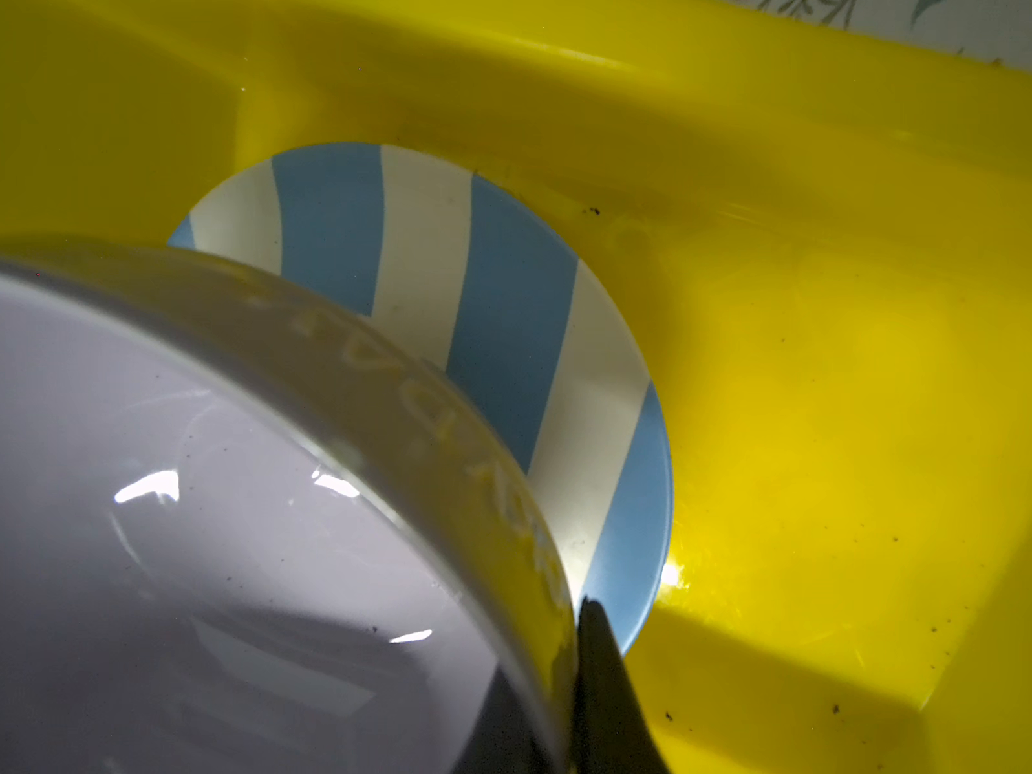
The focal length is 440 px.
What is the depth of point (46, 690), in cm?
10.5
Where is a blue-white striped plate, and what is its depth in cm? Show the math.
Pixel: (384, 227)
Opposite edges: (272, 157), (671, 515)
Size in pixels = sqrt((671 - 272)^2 + (515 - 157)^2) = 536 px
Actual size: about 15.7 cm
Distance from the camera = focal length * actual size / size in pixels = 440 * 15.7 / 536 = 12.9 cm
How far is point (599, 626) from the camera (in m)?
0.083
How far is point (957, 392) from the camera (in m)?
0.150
